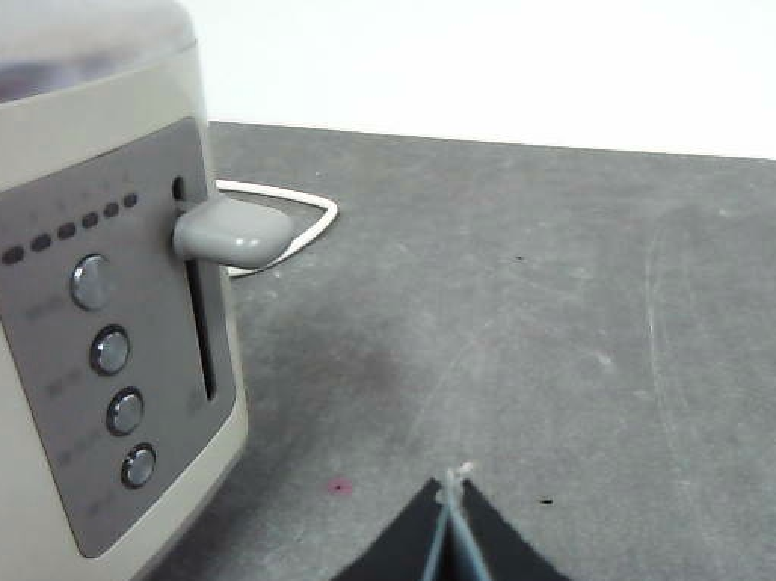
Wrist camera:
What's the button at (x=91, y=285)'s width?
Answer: ~1.1 cm
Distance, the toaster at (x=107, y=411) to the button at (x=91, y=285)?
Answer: ~3.6 cm
